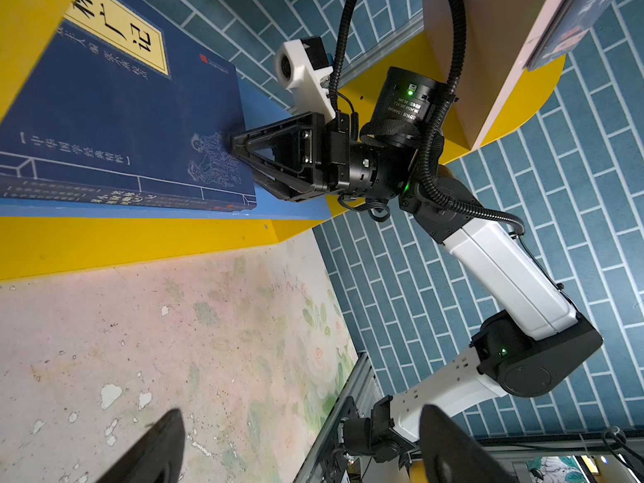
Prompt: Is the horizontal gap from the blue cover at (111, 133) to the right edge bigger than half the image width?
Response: yes

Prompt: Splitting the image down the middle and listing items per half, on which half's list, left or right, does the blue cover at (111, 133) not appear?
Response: right

